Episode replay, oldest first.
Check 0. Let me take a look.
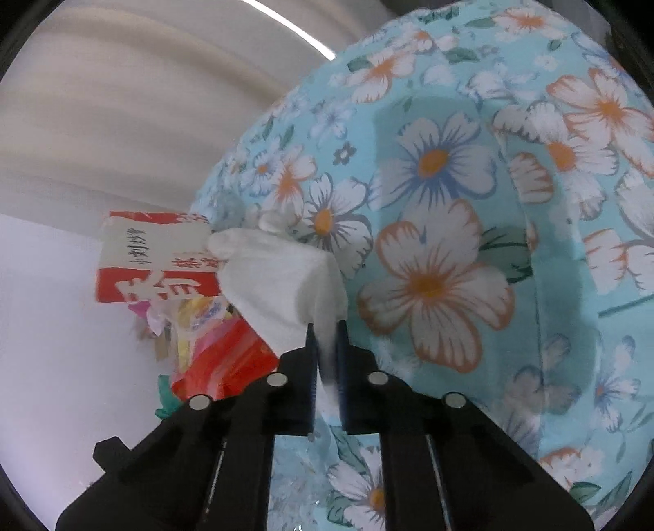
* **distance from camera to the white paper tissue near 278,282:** 5.0 in
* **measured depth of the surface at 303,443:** 4.8 in
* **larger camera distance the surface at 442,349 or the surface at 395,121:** The surface at 395,121
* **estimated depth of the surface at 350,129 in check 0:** 5.5 in
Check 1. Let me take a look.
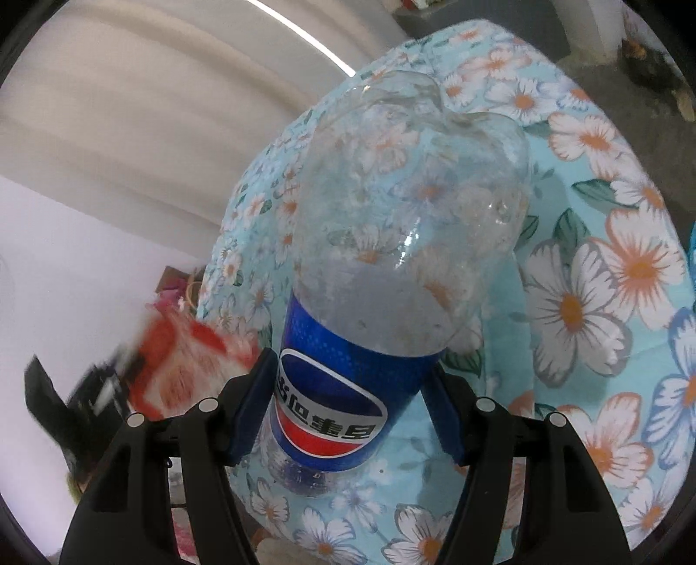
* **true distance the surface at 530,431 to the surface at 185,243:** 57.2 in
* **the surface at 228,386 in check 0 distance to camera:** 5.1 in
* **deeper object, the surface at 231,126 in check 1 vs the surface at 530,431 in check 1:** The surface at 231,126 in check 1
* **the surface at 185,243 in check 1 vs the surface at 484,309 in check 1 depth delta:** 41.2 in
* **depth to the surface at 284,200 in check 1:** 14.7 in
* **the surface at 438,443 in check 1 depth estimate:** 5.3 in
